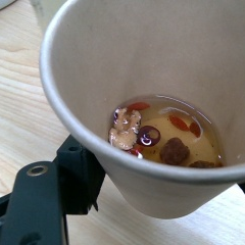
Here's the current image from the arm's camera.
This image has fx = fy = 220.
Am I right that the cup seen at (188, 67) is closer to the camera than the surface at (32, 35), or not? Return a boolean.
true
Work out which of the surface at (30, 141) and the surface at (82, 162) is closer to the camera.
the surface at (82, 162)
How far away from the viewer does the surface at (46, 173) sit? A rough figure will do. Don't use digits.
seven centimetres
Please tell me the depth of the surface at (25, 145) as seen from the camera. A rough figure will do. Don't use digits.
twenty centimetres
